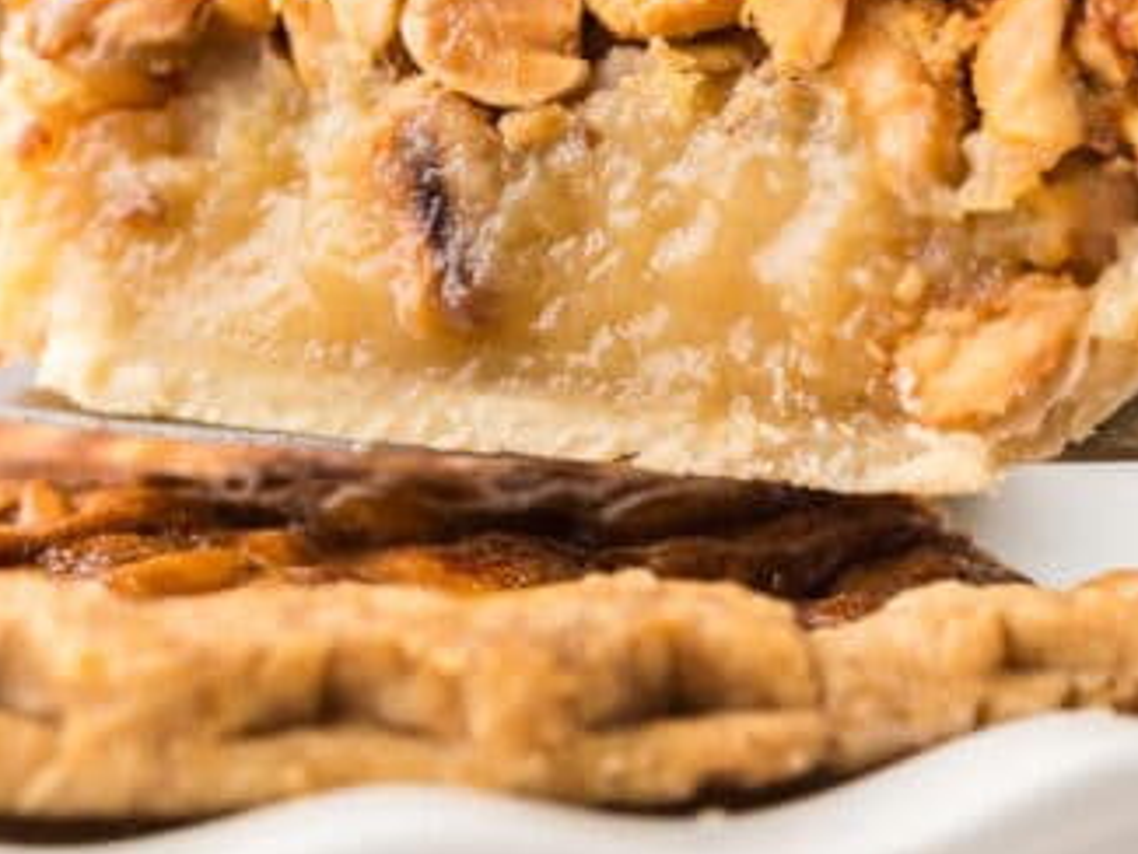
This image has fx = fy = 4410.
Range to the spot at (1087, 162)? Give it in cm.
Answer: 33.0 centimetres
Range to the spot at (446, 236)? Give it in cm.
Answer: 34.5 centimetres
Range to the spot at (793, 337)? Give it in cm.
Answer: 34.0 centimetres
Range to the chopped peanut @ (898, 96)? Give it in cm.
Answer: 33.2 centimetres
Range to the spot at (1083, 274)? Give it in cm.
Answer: 33.1 centimetres
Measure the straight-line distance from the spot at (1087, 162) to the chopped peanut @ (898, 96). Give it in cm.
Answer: 1.5 centimetres
